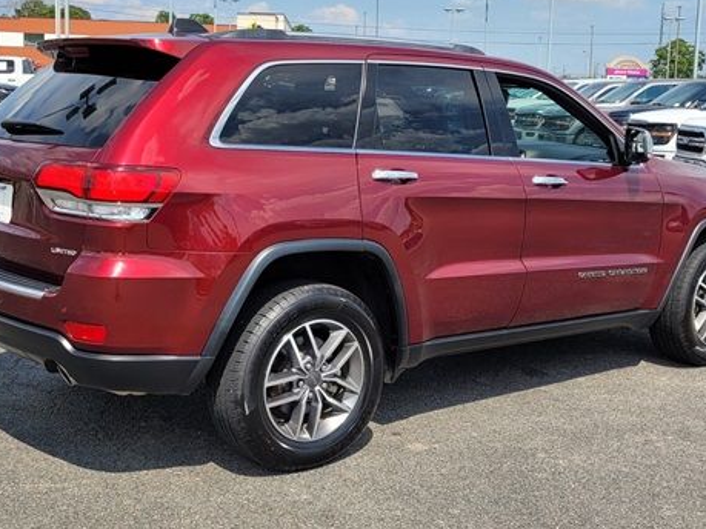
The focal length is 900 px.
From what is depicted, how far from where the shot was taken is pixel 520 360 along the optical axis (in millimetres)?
5513

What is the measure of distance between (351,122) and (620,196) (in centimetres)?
175

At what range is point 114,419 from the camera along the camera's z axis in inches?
172

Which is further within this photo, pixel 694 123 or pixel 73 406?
pixel 694 123

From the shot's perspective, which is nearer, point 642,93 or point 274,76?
point 274,76

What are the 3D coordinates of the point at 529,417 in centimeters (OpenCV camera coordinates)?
(89, 77, 456)

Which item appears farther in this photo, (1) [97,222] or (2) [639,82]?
(2) [639,82]

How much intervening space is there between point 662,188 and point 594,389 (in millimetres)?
1205

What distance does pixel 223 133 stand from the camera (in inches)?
140

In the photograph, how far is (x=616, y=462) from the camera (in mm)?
4043

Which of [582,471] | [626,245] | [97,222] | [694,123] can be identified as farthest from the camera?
[694,123]

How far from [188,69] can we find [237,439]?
1491 millimetres

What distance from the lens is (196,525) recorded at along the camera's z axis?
337 centimetres

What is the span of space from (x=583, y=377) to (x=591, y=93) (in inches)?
856

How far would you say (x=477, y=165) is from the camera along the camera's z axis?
4.27 meters

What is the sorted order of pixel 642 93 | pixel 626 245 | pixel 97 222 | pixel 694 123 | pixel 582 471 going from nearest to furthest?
pixel 97 222, pixel 582 471, pixel 626 245, pixel 694 123, pixel 642 93

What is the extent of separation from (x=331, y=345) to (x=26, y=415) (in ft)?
5.25

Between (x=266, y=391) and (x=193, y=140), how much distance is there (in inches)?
42.3

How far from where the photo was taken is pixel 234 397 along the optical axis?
3627mm

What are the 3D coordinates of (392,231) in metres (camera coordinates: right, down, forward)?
(0.17, -0.14, 3.92)

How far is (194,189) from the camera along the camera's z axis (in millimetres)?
3405

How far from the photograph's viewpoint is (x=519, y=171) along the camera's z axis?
4.44 metres

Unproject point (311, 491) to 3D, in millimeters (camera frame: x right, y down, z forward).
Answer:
(-168, 919, 3701)
